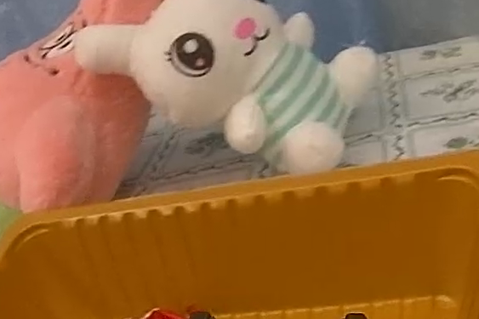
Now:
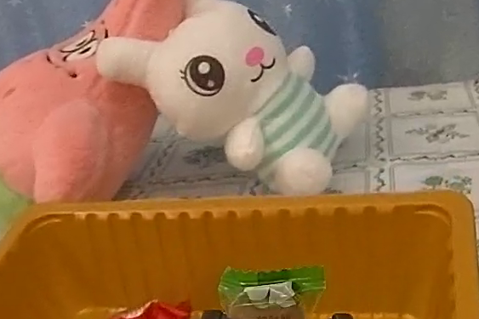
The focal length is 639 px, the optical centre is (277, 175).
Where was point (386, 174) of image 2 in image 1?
[405, 141]
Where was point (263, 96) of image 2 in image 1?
[259, 70]
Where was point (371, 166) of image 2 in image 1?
[387, 134]
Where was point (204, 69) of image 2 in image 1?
[191, 47]
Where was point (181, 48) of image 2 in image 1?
[164, 28]
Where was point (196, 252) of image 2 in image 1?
[198, 249]
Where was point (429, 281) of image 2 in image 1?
[462, 256]
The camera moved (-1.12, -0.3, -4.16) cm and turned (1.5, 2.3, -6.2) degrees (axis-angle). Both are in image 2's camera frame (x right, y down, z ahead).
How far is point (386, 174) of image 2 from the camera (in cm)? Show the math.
Match in image 1: (405, 141)
Lens distortion: small
Corrected for the turn = (405, 141) rotated by (-1.5, -2.3, 6.2) degrees = (380, 170)
Parallax in x = 380 - 386 = -6 px, too small to triangulate
Depth ~ 48.3 cm
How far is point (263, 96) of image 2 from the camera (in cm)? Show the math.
Match in image 1: (259, 70)
Lens distortion: small
Corrected for the turn = (259, 70) rotated by (-1.5, -2.3, 6.2) degrees = (244, 84)
Parallax in x = 244 - 263 = -19 px
Pixels from centre = 244 - 277 = -33 px
Depth = (focal length * move right - pixels from centre * move ahead) / parallax = (639 * (-1.12) - (-33) * (-4.16)) / (-19) = (-715.68 - 137.28) / (-19) = -852.96 / (-19) = 44.9 cm
